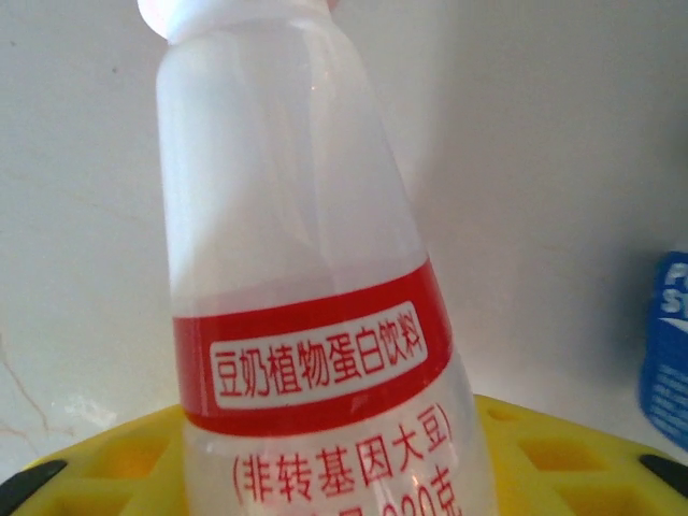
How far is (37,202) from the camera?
91 millimetres

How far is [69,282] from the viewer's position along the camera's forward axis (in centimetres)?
9.4

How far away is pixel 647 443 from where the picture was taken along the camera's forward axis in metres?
0.13

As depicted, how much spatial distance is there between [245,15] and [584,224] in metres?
0.10

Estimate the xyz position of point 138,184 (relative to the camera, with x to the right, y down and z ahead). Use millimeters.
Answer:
(-46, -16, 94)

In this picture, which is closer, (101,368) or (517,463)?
(517,463)

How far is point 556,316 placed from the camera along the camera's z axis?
11.9 centimetres

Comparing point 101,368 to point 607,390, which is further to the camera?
point 607,390

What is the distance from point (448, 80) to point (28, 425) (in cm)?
12.9

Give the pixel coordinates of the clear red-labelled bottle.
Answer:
(312, 323)

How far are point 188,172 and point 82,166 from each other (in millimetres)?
39

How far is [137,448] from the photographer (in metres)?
0.07

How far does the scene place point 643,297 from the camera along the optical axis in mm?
124

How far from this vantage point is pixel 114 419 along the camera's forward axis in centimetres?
10.0

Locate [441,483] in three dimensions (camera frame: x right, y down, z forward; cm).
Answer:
(1.3, 3.1, 5.8)

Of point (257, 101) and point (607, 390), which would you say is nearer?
point (257, 101)

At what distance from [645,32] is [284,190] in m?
0.11

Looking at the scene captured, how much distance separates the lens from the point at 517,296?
0.381 feet
